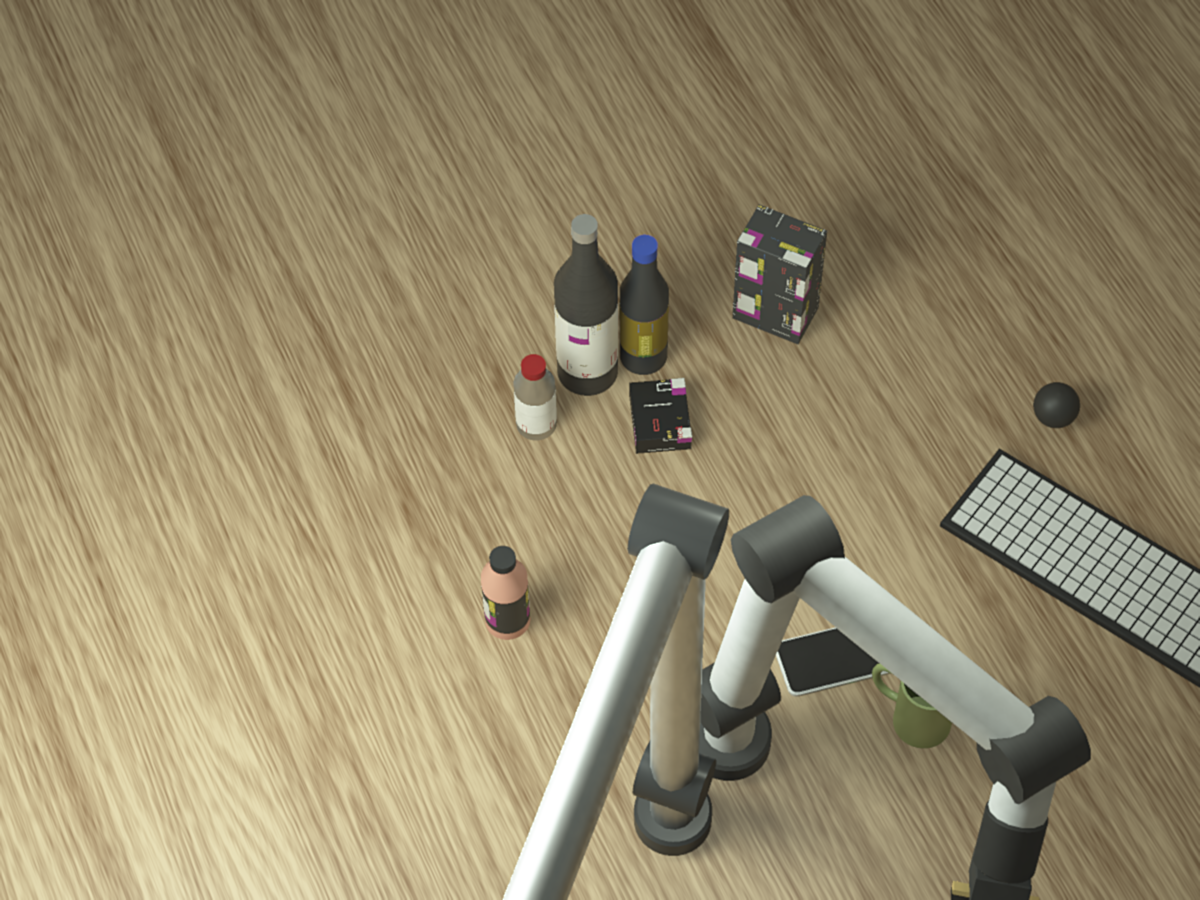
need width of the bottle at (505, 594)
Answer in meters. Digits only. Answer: 0.05
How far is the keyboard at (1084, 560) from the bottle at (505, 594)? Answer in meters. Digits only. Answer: 0.69
